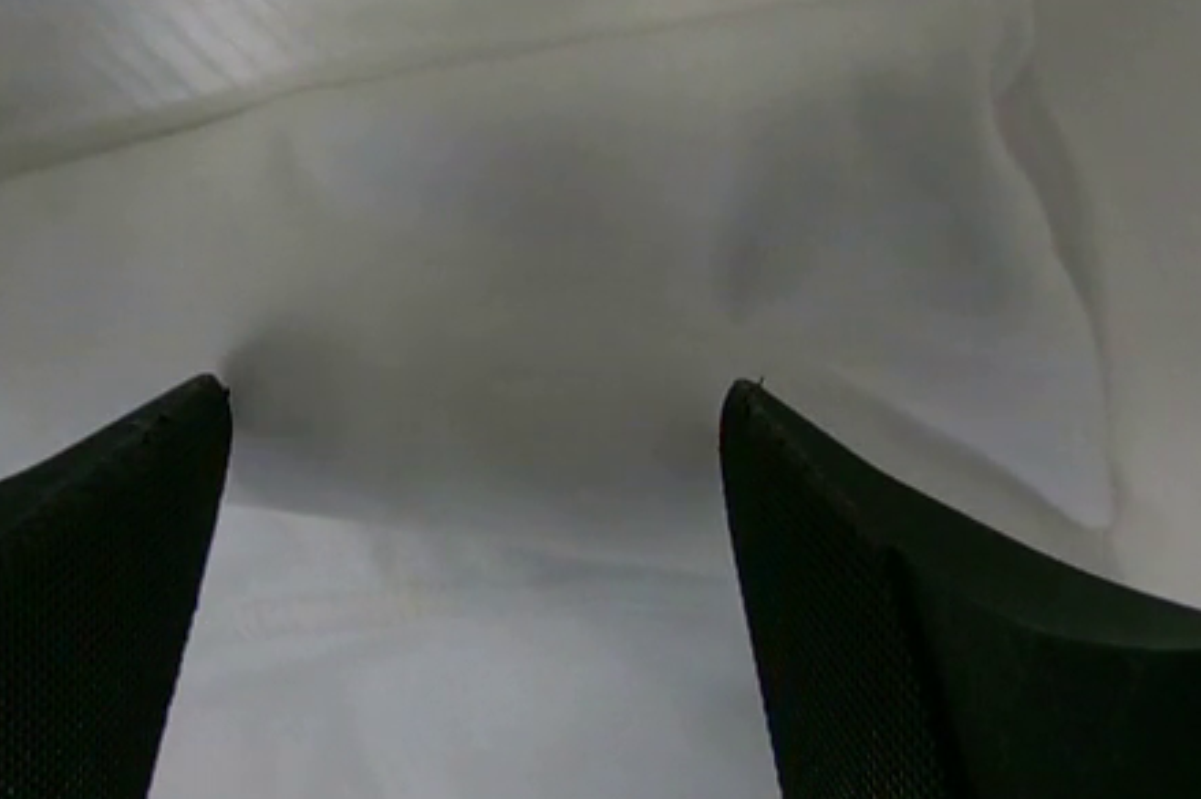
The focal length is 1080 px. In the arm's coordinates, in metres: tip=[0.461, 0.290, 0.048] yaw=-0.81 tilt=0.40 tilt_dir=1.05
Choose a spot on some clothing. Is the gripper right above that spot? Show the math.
Clothing: pixel (518, 296)
Going straight down, the gripper lands at: (495, 311)
Gap right in the picture ≈ 0.004 m
Gap up in the picture ≈ 0.003 m
Picture right, in the arm's axes = (cos(yaw), sin(yaw)) = (cos(-0.81), sin(-0.81)) = (0.689, -0.724)
Picture up, in the arm's axes = (-sin(yaw), cos(yaw)) = (0.724, 0.689)
Move = gap right × picture right + gap up × picture up = 0.004 × (0.689, -0.724) + 0.003 × (0.724, 0.689) = (0.005, -0.001) m
Goal = tip + move = (0.461, 0.290) + (0.005, -0.001) = (0.466, 0.289) m
Distance to move = √(0.005² + (-0.001)²) = 0.005 m
Lined up (within 0.02 m)? 0.005 < 0.02, so yes
